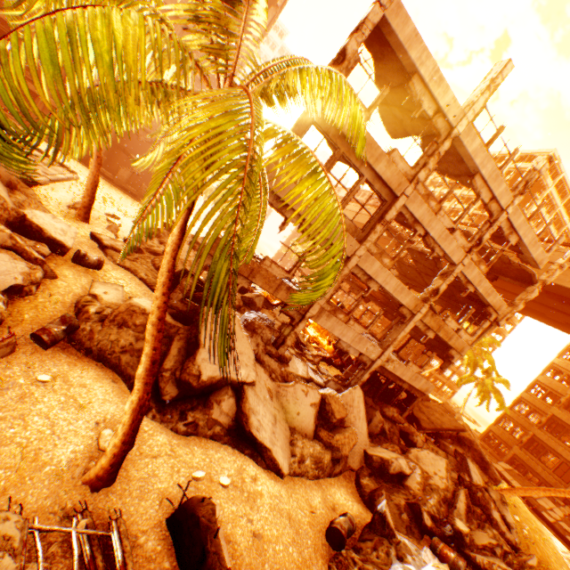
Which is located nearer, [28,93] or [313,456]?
[28,93]

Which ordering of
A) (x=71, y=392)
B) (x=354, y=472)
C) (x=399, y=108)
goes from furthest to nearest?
1. (x=399, y=108)
2. (x=354, y=472)
3. (x=71, y=392)

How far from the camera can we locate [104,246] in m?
12.2

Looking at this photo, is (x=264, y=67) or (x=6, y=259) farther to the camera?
(x=6, y=259)

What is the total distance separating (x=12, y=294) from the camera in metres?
7.59

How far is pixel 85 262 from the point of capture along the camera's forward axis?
10156mm

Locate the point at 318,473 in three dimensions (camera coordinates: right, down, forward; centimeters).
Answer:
(108, 607, 919)

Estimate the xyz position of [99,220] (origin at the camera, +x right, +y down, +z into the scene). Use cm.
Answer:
(-987, -343, 1515)

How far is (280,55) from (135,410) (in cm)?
8460

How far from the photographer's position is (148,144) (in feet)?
116

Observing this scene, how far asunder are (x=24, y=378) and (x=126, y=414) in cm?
324

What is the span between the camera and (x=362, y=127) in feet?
13.3

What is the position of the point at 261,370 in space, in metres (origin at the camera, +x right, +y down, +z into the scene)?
(-0.85, 3.05, 10.23)

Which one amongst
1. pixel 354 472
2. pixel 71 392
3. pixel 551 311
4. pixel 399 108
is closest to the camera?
pixel 71 392

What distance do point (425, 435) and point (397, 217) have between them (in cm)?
1455

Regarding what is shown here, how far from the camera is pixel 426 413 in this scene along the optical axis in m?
18.6

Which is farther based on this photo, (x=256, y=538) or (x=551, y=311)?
(x=551, y=311)

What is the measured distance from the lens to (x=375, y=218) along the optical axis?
449 inches

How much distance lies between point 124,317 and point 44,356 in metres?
2.05

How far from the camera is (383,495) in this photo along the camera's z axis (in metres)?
9.49

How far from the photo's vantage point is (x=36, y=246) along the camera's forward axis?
8945mm

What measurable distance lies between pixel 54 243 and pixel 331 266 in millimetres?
10255

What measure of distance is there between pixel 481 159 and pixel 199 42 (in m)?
12.1
